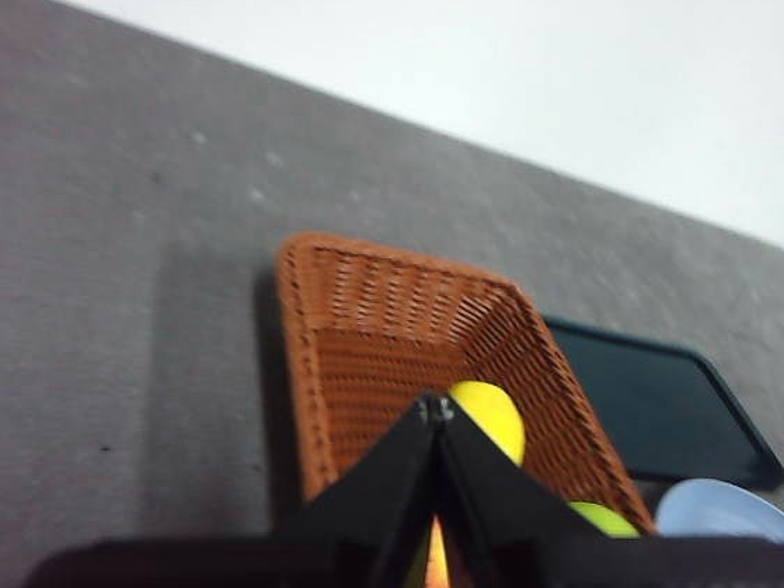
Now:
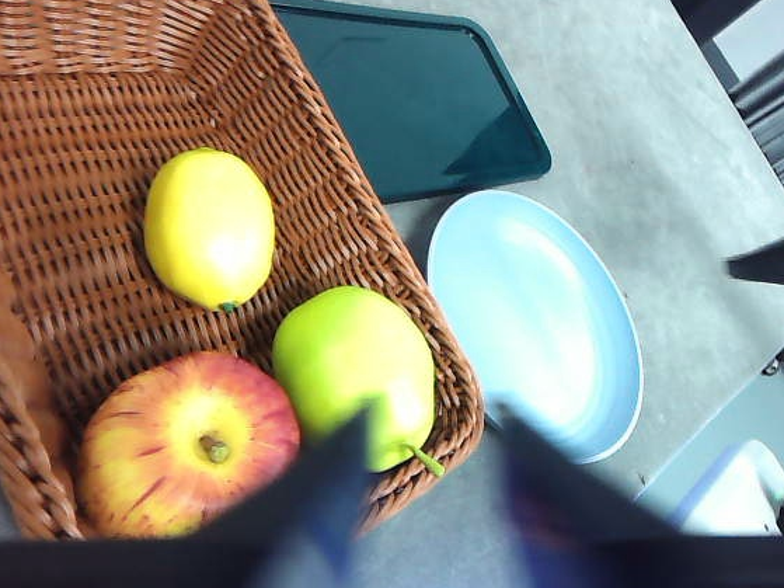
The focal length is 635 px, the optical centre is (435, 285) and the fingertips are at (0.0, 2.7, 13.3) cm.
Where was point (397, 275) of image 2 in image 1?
[628, 513]
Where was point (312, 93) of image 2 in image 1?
[560, 361]
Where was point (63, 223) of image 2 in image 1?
[370, 425]
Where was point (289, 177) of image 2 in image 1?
[538, 423]
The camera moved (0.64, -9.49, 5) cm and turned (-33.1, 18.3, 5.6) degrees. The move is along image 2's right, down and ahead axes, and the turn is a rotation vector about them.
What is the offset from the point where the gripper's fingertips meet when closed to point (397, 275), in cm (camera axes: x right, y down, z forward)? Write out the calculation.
In image 1: (628, 513)
Lens distortion: small
Without the rotation = (628, 513) rotated by (33.1, -18.3, -5.6) degrees = (414, 121)
Parallax in y = 121 − 275 = -154 px
Pixels from centre = 121 − 285 = -164 px
Depth = (focal length × move down − pixels from centre × move ahead) ÷ parallax = (635 × (-9.49) − (-164) × 5) ÷ (-154) = (-6026.15 − (-820)) ÷ (-154) = -5206.15 ÷ (-154) = 33.8 cm
Right of the camera = (x − centre x) × depth ÷ focal length = (397 − 435) × 33.8 ÷ 635 = -2.0 cm
Down from the camera = (y − centre y) × depth ÷ focal length = (275 − 285) × 33.8 ÷ 635 = -0.5 cm
Offset = (right, down, depth) − fingertips = (-2.0, -0.5, 33.8) − (0.0, 2.7, 13.3) = (-2.0, -3.2, 20.5) cm
Between the fingers? no
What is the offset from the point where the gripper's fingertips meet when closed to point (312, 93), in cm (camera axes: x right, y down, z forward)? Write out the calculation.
In image 1: (560, 361)
Lens distortion: small
Without the rotation = (560, 361) rotated by (33.1, -18.3, -5.6) degrees = (339, -34)
Parallax in y = -34 − 93 = -127 px
Pixels from centre = -34 − 285 = -319 px
Depth = (focal length × move down − pixels from centre × move ahead) ÷ parallax = (635 × (-9.49) − (-319) × 5) ÷ (-127) = (-6026.15 − (-1595)) ÷ (-127) = -4431.15 ÷ (-127) = 34.9 cm
Right of the camera = (x − centre x) × depth ÷ focal length = (312 − 435) × 34.9 ÷ 635 = -6.8 cm
Down from the camera = (y − centre y) × depth ÷ focal length = (93 − 285) × 34.9 ÷ 635 = -10.6 cm
Offset = (right, down, depth) − fingertips = (-6.8, -10.6, 34.9) − (0.0, 2.7, 13.3) = (-6.8, -13.3, 21.6) cm
Between the fingers? no
